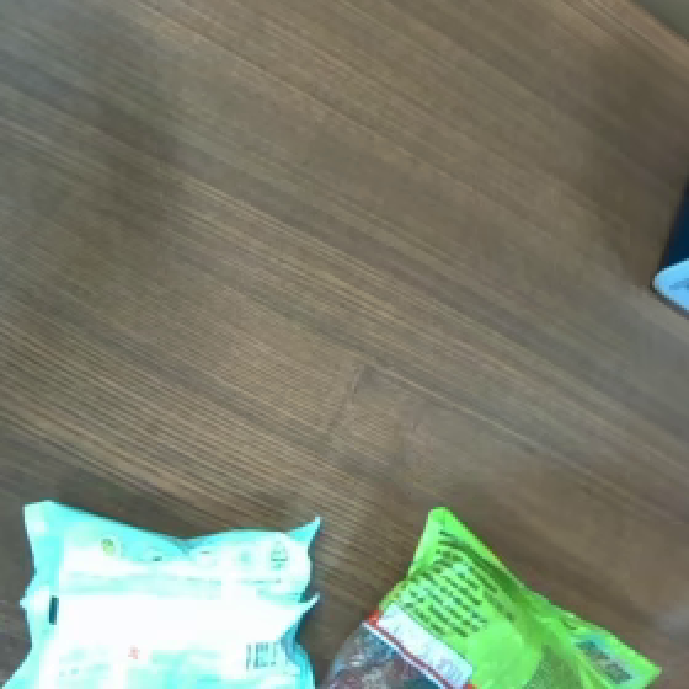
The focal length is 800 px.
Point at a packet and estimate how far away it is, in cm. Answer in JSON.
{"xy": [163, 613], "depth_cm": 31.2}
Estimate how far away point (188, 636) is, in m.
0.315
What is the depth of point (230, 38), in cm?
40.0
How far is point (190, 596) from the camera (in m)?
0.315
